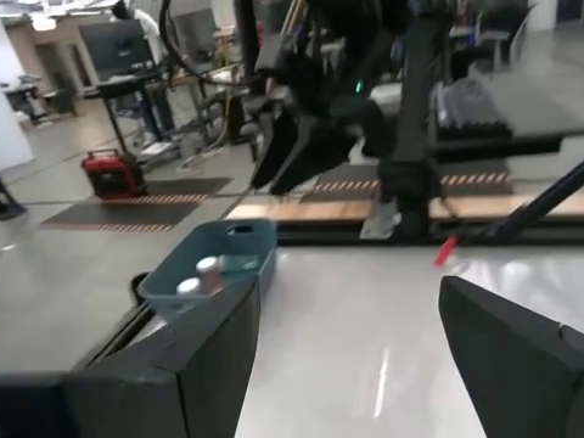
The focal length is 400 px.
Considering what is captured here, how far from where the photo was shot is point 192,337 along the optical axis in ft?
0.231

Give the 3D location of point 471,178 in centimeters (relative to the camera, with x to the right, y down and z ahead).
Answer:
(37.8, -8.6, 80.8)

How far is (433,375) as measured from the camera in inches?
15.78

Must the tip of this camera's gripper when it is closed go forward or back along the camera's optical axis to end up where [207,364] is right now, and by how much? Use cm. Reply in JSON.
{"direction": "back", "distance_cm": 4.0}

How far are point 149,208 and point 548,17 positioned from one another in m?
5.612

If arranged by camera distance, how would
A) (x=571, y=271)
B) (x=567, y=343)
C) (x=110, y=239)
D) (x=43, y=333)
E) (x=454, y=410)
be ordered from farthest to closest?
(x=110, y=239)
(x=43, y=333)
(x=571, y=271)
(x=454, y=410)
(x=567, y=343)

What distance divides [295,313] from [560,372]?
488mm

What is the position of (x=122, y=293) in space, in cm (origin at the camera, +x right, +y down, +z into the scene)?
(-98.2, 43.5, 233.9)

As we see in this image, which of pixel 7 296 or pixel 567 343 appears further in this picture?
pixel 7 296

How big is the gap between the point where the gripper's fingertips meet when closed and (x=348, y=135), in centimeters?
26.9

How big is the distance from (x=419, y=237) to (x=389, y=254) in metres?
0.056

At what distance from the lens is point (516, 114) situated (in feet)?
2.964

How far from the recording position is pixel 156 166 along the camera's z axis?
14.754ft

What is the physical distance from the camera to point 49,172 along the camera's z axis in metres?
4.967

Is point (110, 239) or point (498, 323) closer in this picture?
point (498, 323)

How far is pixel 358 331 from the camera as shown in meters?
0.480

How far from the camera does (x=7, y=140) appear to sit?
4.818 metres

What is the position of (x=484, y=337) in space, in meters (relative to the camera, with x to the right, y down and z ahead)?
(0.041, 0.025, 0.080)

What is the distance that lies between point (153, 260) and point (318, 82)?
2.458 m

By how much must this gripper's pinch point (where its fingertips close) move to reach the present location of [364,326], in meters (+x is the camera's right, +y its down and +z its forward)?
(0.074, 0.114, 0.377)

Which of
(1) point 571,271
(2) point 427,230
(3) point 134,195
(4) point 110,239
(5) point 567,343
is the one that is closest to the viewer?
(5) point 567,343

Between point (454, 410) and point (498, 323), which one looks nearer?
point (498, 323)

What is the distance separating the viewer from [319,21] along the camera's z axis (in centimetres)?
36.0

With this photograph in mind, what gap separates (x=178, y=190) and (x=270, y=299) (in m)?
3.303

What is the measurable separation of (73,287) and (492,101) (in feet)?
8.268

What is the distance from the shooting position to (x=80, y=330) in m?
2.102

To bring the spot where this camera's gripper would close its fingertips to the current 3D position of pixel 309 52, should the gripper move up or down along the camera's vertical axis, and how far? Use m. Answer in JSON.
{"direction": "up", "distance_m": 0.168}
